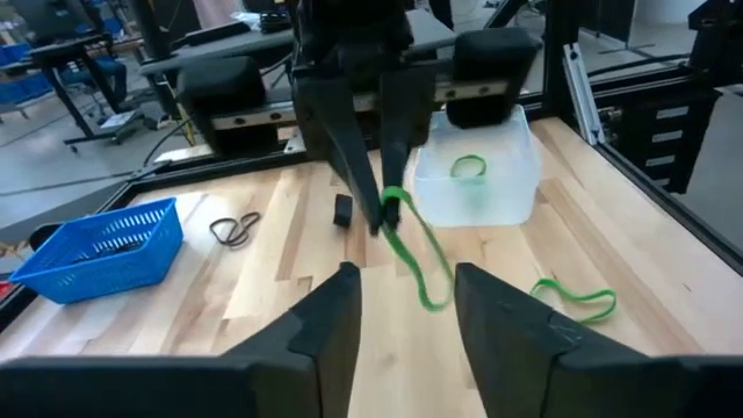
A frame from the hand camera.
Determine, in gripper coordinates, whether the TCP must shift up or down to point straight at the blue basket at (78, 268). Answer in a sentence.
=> It's down in the gripper's frame.
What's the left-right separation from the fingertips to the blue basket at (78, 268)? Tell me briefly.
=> Looks like 327 millimeters to the left.
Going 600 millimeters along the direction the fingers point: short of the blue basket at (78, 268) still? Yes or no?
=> No
